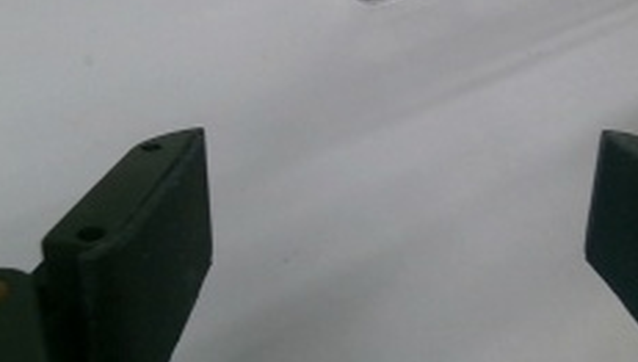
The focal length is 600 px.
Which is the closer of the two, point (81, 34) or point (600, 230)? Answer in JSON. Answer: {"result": "point (600, 230)"}
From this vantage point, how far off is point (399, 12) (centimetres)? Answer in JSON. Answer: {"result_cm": 20}
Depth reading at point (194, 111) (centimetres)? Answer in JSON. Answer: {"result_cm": 17}
